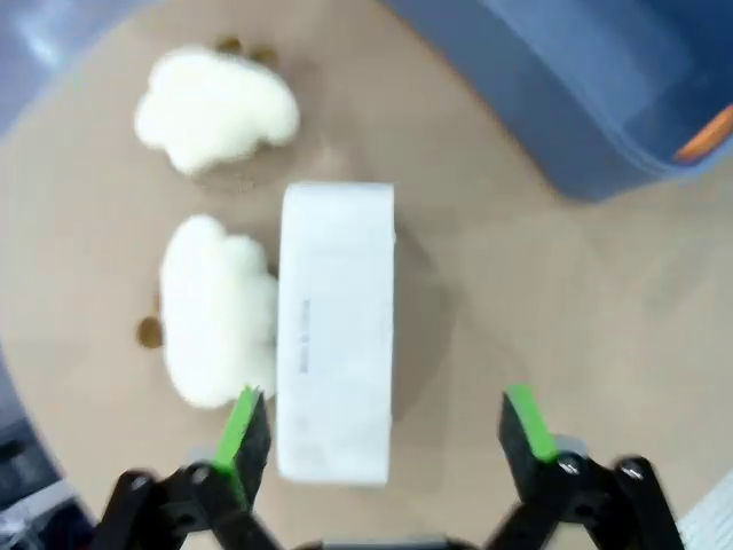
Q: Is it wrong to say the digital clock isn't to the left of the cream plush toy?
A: No
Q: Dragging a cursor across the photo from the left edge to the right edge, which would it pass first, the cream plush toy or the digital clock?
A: The cream plush toy
